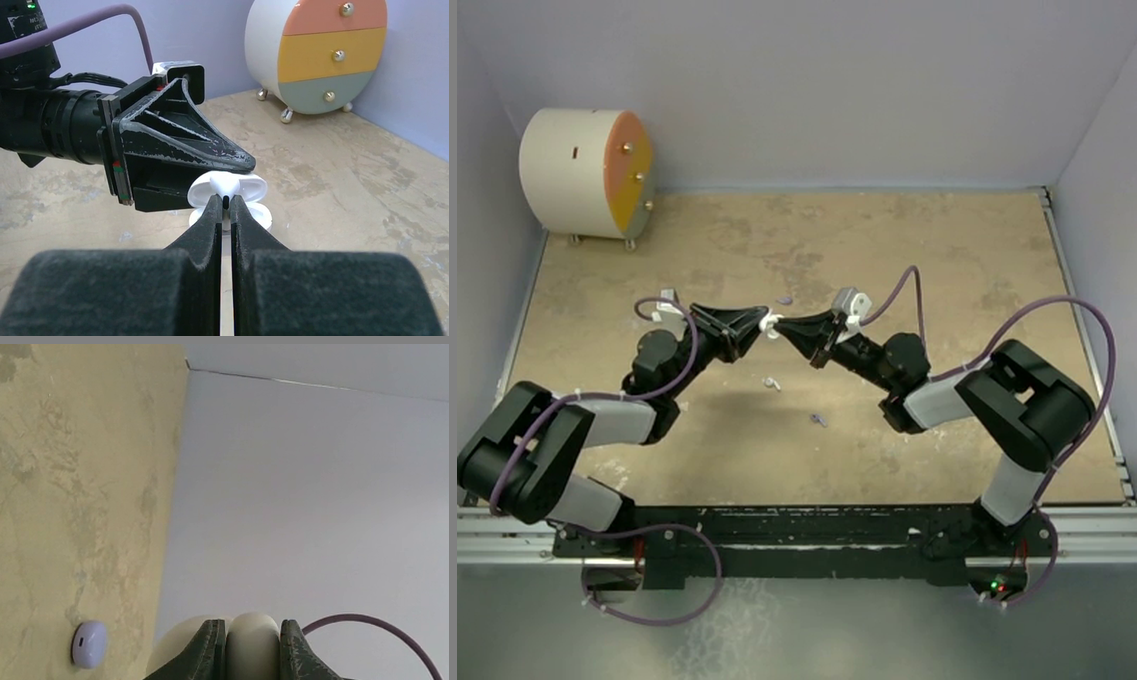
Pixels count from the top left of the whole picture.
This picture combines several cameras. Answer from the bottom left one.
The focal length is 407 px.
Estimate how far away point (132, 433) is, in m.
0.511
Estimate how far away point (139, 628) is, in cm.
64.4
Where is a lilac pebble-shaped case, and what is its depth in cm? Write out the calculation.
Location: (89, 644)
Endpoints: (88, 621), (88, 668)
Size in the image = 668 - 621 = 47 px
True size: about 4.8 cm
Distance from the camera = focal length * true size / size in the image = 407 * 4.8 / 47 = 41.6 cm
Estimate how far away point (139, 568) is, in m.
0.607
